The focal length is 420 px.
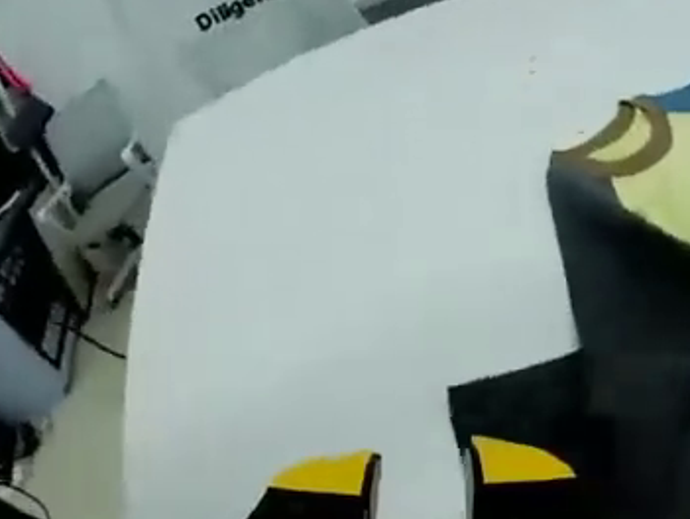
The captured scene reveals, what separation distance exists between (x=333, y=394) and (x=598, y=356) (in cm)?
14.1

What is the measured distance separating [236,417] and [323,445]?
7.7cm

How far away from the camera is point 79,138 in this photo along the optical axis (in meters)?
1.733

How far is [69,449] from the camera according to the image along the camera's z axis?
1.485 metres

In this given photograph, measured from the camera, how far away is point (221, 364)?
0.296 meters

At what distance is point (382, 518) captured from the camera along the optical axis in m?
0.170

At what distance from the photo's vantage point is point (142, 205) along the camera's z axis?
5.736 feet

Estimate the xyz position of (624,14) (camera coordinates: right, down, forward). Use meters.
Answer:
(0.248, -0.230, 0.272)

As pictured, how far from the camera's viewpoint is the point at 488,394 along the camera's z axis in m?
0.176

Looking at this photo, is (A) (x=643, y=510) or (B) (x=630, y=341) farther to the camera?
(B) (x=630, y=341)

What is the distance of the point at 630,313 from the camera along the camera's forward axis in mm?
156

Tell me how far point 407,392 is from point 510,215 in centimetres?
11.5

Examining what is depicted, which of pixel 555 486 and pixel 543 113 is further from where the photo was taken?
pixel 543 113

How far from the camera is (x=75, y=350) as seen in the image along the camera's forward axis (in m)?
1.685

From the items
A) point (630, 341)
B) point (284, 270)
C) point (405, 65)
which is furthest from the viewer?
point (405, 65)

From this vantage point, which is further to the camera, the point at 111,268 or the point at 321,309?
the point at 111,268

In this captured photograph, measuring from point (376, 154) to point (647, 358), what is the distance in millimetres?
255

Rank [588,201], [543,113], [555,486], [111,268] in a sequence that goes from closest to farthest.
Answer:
[555,486]
[588,201]
[543,113]
[111,268]

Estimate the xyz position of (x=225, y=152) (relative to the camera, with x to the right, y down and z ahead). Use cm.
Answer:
(-16.8, -14.5, 54.7)

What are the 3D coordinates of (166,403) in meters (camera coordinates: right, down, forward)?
(-0.152, 0.117, 0.310)

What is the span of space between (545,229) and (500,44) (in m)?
0.235

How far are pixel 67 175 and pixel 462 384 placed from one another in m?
2.263

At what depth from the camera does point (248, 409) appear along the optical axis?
25.5 centimetres
